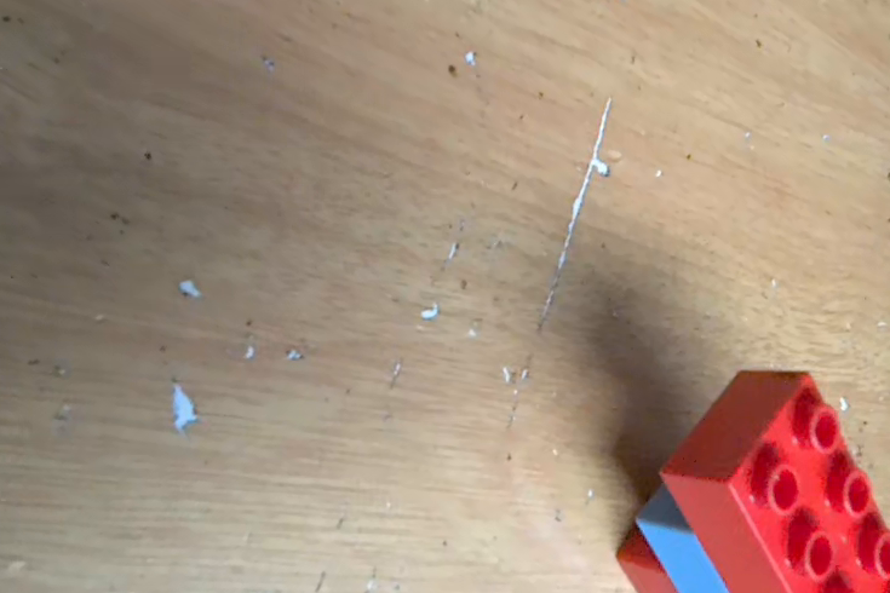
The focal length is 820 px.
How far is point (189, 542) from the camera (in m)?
0.154
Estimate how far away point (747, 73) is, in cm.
24.9
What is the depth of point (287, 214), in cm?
16.8
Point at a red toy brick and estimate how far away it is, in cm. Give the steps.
Pixel: (770, 488)
Opposite edges: (729, 589), (876, 504)
Apparent span = √((876 - 729)² + (589 - 504)²) = 170 px
Physical span ≈ 3.4 cm
Distance from the camera = focal length × physical span / apparent span = 820 × 3.4 / 170 = 16.4 cm
